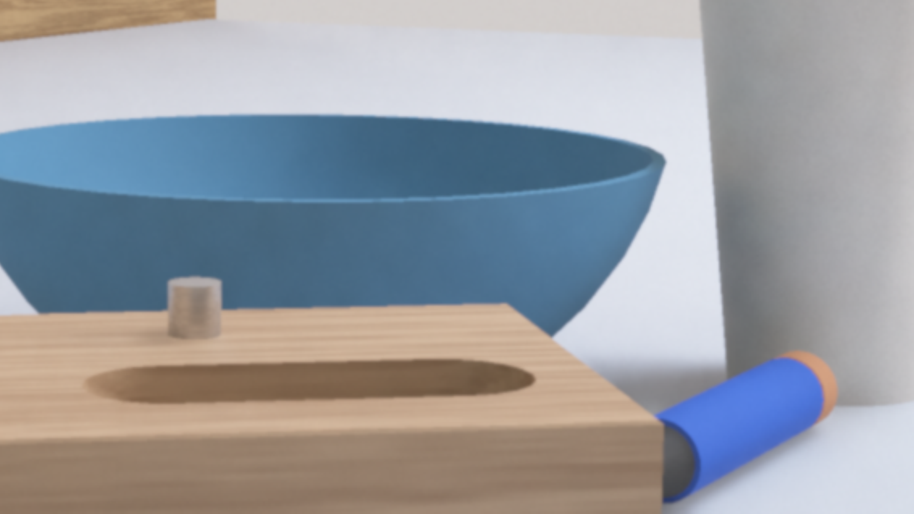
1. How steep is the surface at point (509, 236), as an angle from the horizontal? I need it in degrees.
73 degrees
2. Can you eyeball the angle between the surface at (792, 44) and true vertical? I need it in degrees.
6 degrees
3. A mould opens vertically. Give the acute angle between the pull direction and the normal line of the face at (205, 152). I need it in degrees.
72 degrees
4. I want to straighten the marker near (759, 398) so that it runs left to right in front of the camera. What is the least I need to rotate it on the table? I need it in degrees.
61 degrees
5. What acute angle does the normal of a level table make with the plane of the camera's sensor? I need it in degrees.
10 degrees
